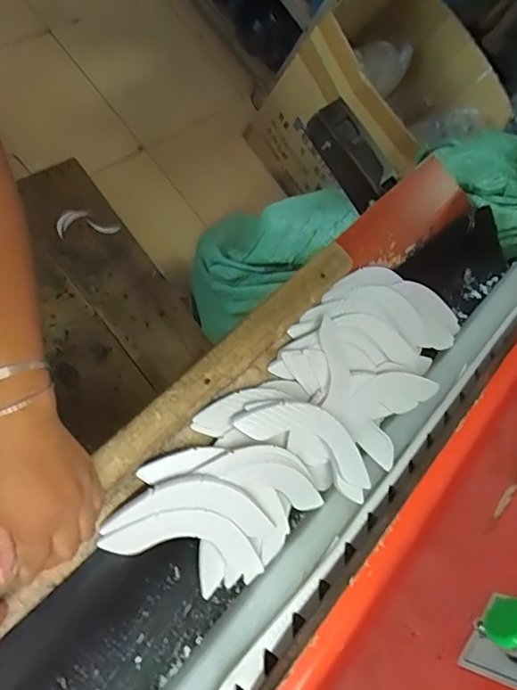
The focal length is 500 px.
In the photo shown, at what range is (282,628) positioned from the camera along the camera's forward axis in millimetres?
477

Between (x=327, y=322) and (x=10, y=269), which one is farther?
(x=327, y=322)

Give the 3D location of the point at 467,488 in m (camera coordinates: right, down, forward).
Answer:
(0.249, 0.171, 0.594)

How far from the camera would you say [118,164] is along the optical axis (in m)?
1.602

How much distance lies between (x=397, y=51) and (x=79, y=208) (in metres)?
1.066

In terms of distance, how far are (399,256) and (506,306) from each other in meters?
0.198

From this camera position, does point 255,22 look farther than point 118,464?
Yes

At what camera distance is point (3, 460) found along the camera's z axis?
1.172 ft

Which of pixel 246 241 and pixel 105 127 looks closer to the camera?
pixel 246 241

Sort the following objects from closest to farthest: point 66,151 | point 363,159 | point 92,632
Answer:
point 92,632 < point 363,159 < point 66,151

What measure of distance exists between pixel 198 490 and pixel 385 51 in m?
1.602

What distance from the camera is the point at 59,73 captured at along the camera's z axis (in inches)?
59.13

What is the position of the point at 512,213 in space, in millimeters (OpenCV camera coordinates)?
(393, -204, 773)

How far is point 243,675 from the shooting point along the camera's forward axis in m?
0.449

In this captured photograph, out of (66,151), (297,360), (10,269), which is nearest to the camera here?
(10,269)

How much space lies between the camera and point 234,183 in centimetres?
176.0

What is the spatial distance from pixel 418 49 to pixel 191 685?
1864mm

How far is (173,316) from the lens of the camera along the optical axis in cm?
148.1

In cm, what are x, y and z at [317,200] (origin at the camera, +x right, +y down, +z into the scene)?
(11.5, -28.2, 97.0)

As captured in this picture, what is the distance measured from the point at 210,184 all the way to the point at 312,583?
4.738 ft

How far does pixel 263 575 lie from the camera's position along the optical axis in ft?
1.674

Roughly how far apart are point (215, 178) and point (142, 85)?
36.0 cm

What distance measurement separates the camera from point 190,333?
148.9cm
